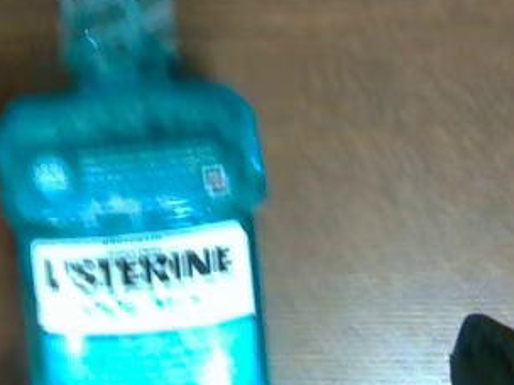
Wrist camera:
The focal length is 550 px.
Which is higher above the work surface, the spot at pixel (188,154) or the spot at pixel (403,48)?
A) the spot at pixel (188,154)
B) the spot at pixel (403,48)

A) the spot at pixel (188,154)

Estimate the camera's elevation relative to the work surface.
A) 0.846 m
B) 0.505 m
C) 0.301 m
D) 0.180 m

D) 0.180 m

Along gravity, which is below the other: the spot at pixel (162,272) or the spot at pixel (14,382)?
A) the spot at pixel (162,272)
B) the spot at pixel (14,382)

B) the spot at pixel (14,382)

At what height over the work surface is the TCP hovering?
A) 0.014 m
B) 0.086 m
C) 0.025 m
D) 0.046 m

B) 0.086 m

